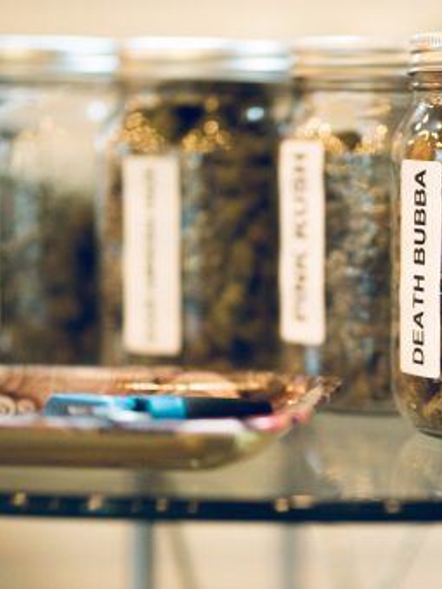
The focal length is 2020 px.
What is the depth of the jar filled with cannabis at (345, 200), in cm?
97.9
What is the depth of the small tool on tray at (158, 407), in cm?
86.0
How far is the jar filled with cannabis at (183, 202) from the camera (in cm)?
102.9
